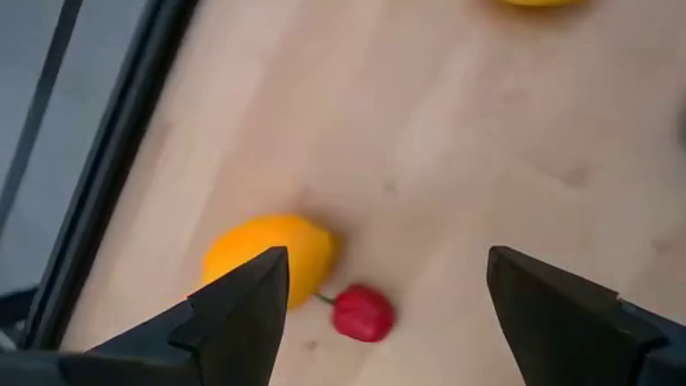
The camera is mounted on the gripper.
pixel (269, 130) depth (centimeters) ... 26.1
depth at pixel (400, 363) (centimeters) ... 24.4
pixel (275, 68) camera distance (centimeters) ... 25.7
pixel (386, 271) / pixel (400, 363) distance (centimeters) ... 5.6
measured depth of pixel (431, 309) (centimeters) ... 23.6
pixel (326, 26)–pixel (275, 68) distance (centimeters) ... 4.0
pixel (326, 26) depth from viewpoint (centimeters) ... 24.6
